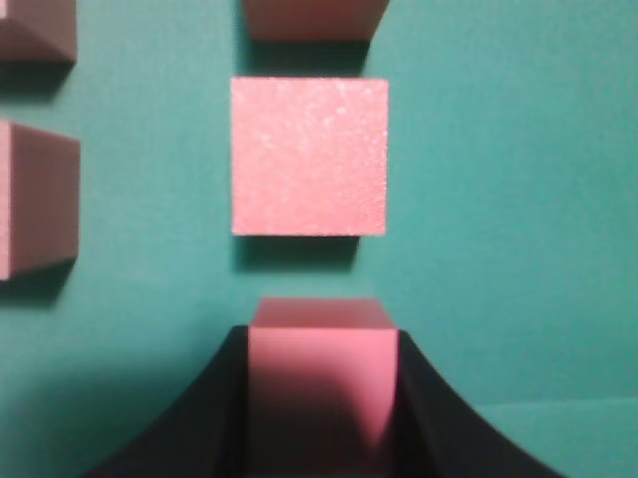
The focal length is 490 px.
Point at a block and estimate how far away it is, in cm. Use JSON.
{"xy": [309, 134], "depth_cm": 9.5}
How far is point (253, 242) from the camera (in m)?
0.124
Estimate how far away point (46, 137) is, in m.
0.104
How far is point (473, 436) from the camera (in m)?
0.075
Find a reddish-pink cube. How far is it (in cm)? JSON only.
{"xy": [275, 20], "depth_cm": 10.6}
